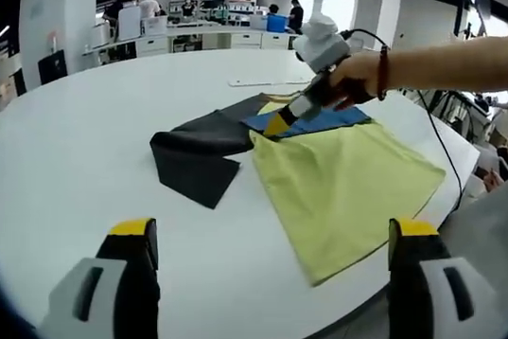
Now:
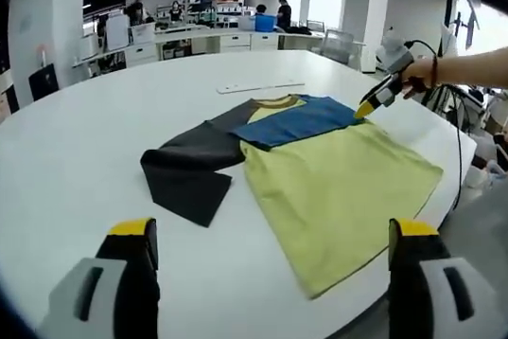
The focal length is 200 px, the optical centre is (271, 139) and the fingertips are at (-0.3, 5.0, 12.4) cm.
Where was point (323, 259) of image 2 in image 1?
[326, 247]
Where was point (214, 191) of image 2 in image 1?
[222, 175]
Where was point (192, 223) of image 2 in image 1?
[198, 204]
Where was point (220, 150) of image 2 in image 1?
[230, 137]
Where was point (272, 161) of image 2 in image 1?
[280, 151]
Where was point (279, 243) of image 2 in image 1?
[284, 229]
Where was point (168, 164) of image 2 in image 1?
[178, 146]
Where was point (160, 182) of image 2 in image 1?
[168, 163]
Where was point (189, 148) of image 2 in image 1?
[199, 133]
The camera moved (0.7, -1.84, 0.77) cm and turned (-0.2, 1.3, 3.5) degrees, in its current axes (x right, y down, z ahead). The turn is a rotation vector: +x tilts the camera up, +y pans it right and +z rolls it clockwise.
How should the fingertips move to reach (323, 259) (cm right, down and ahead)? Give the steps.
In image 1: (326, 247)
Lens distortion: too large to triangulate
Estimated depth ≈ 19.0 cm
Right of the camera ≈ 5.8 cm
Down from the camera ≈ 13.6 cm
Offset = (right, down, depth) - fingertips = (5.8, 13.6, 19.0) - (-0.3, 5.0, 12.4) = (6.1, 8.6, 6.6) cm
Between the fingers? no
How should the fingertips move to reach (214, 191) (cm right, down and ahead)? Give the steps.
In image 1: (222, 175)
Lens distortion: too large to triangulate
Estimated depth ≈ 26.4 cm
Right of the camera ≈ -7.9 cm
Down from the camera ≈ 7.3 cm
Offset = (right, down, depth) - fingertips = (-7.9, 7.3, 26.4) - (-0.3, 5.0, 12.4) = (-7.6, 2.3, 14.0) cm
Between the fingers? no
